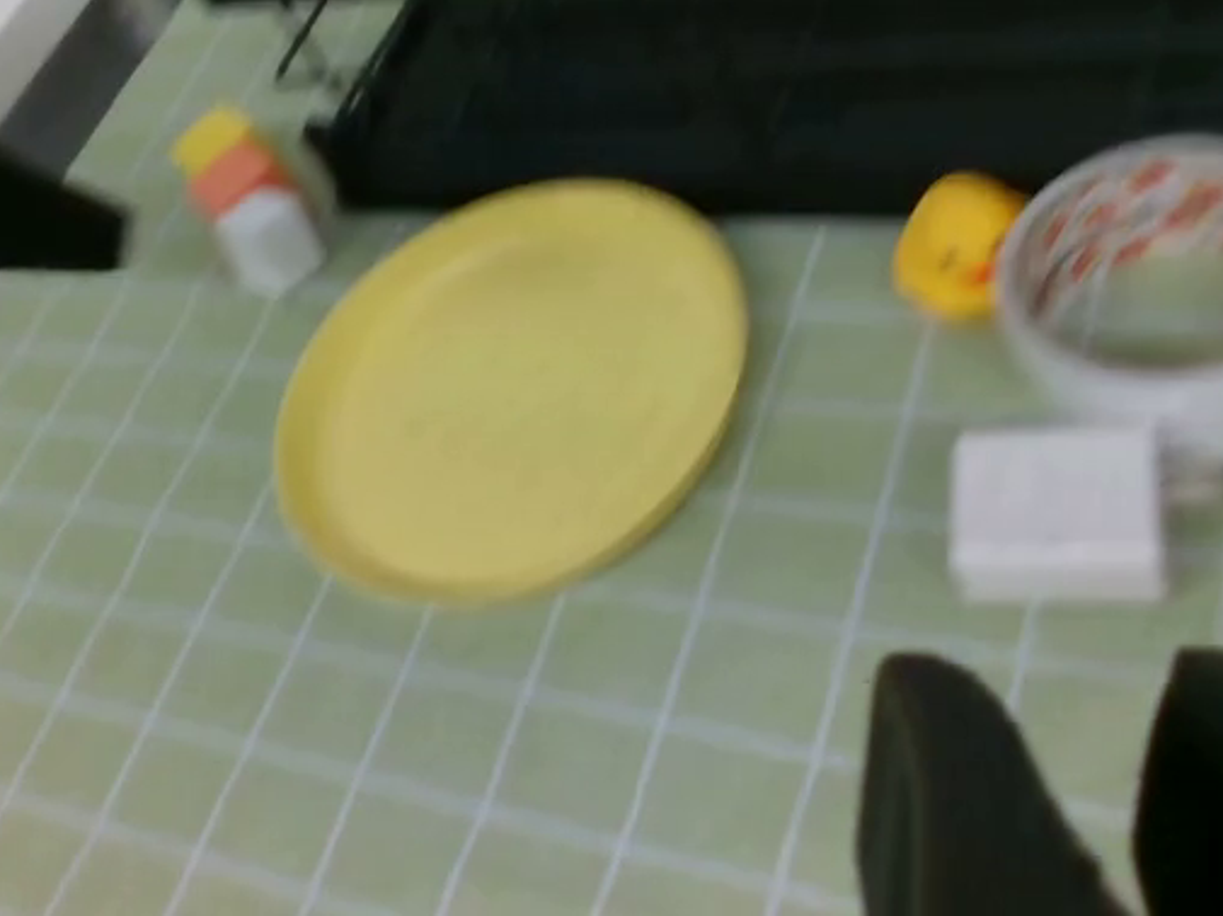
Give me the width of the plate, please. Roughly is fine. Around 18 cm.
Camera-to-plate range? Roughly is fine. Around 53 cm.
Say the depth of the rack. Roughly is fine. Around 52 cm.
